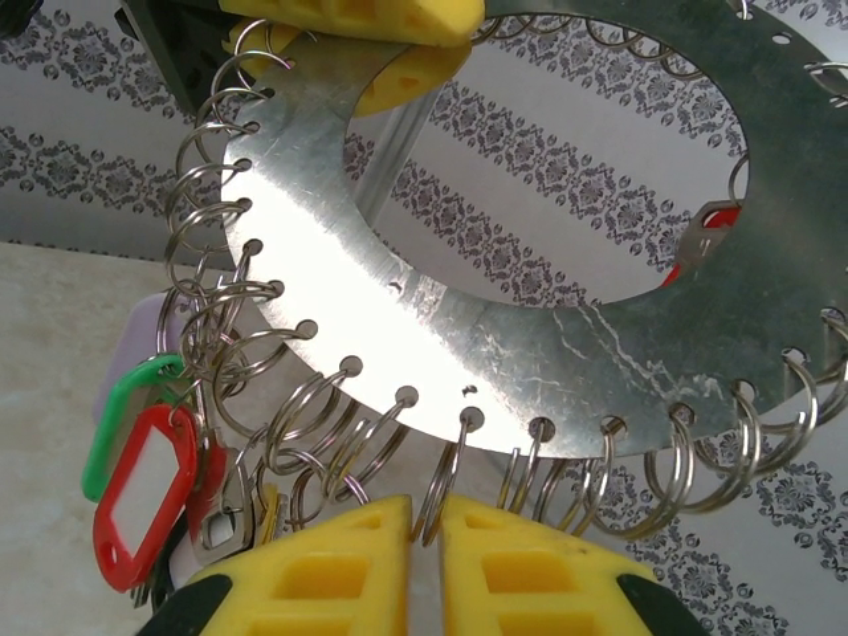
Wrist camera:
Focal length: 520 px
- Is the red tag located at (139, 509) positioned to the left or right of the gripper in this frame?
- Left.
